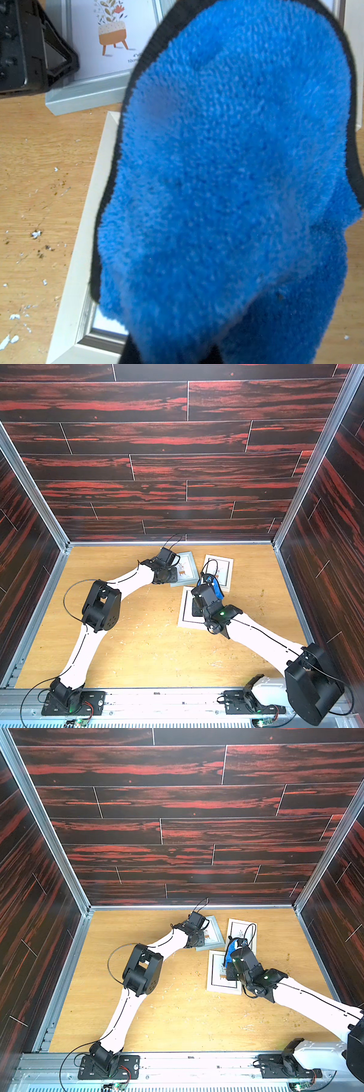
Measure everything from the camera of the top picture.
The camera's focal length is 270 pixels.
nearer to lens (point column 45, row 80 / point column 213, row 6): Point column 213, row 6.
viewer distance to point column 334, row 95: 3.5 inches.
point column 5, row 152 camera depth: 9.8 inches.
